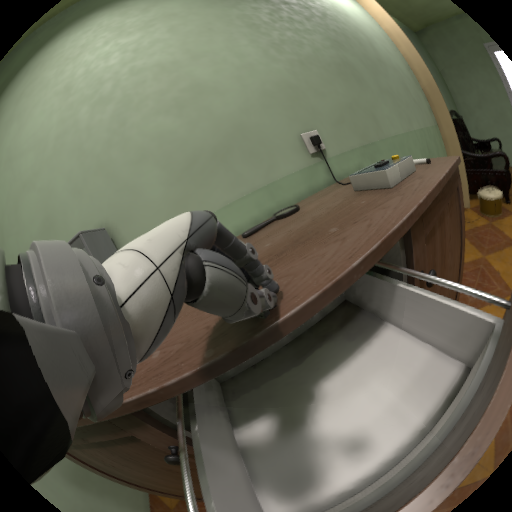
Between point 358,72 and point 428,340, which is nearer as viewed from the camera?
point 428,340

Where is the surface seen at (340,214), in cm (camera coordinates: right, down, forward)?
(15.8, -7.7, 33.3)

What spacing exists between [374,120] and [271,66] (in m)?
0.591

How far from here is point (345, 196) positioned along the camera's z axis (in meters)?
0.430

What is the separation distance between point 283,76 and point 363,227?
736mm

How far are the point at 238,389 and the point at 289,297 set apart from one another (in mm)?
301

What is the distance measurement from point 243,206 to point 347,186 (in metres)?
0.332

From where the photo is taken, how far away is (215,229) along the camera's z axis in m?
0.122

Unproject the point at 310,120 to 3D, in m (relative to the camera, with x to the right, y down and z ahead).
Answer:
(0.211, -0.525, 0.603)

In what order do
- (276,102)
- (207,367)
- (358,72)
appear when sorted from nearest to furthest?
(207,367) → (276,102) → (358,72)

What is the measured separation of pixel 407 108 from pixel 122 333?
172.4cm

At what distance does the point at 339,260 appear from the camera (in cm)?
20.2

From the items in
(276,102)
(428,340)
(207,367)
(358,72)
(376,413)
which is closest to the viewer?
(207,367)

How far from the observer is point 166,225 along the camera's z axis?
3.54 inches

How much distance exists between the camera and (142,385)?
0.149 meters

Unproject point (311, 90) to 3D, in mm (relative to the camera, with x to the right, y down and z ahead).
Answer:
(232, -691, 577)

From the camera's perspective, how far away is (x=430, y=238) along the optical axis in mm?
276

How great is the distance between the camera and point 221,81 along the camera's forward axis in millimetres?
476

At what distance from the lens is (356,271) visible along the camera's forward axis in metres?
0.184

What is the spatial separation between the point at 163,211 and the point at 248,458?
0.626 m

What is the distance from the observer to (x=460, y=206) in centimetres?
33.8

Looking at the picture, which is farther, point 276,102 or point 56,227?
point 276,102

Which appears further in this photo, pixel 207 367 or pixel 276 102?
pixel 276 102
